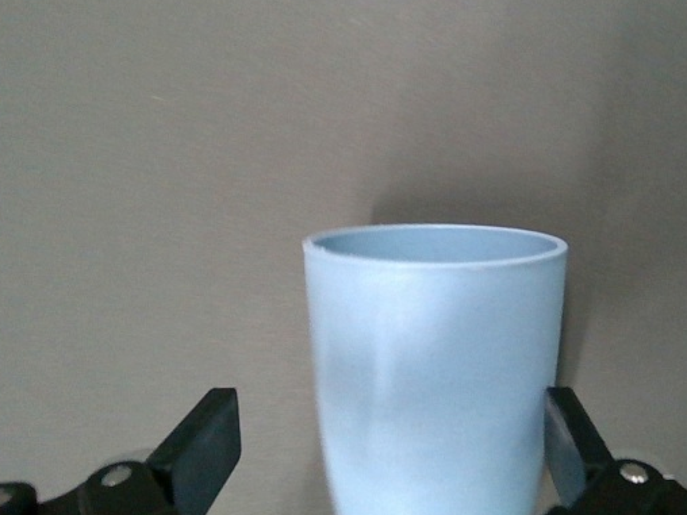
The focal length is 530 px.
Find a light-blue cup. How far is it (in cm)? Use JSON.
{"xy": [434, 318], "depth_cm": 13.4}
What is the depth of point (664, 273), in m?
0.189
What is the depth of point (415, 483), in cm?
14.1
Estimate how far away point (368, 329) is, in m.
0.138
